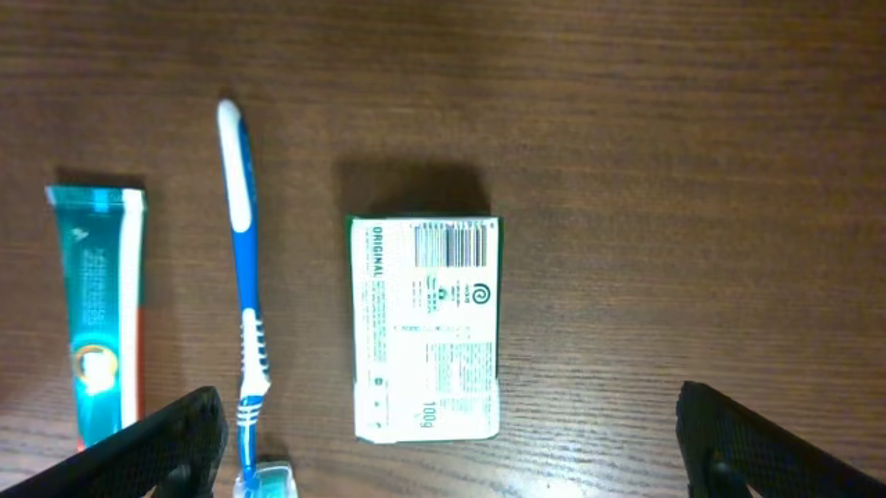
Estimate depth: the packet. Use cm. 16
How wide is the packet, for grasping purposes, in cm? 5
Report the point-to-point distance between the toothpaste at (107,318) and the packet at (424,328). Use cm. 13
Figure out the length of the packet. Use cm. 8
